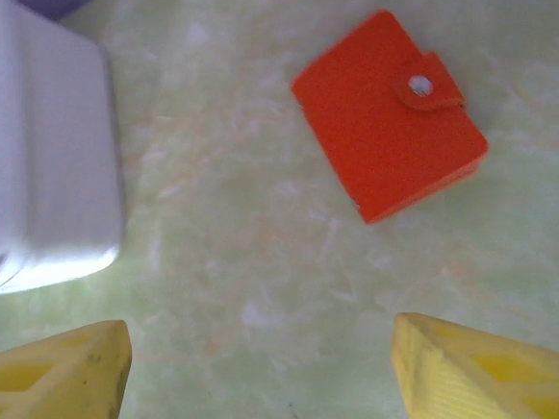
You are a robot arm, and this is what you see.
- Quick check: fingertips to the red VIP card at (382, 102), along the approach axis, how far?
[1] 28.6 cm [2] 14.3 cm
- [2]
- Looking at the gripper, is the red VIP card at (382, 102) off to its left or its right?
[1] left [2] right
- [2]
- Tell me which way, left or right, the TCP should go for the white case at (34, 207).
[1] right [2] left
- [2]
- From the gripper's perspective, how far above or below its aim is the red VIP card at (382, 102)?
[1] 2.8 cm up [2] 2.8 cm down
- [1]
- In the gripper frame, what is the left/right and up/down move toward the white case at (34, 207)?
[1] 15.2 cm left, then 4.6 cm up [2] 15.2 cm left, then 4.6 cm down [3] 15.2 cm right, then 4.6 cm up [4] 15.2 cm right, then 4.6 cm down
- [2]
